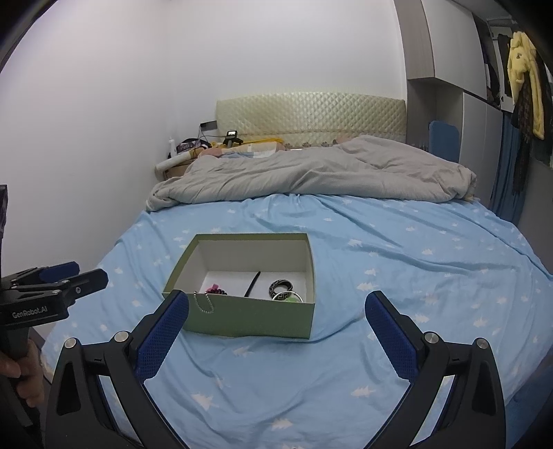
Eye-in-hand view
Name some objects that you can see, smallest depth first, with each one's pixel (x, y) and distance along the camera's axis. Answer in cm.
- silver ring bangle: [282, 296], 40.6 cm
- black bracelet: [287, 284], 43.2 cm
- green box: [225, 279], 46.2 cm
- gray blanket: [363, 166], 100.1 cm
- cream padded headboard: [307, 118], 161.4 cm

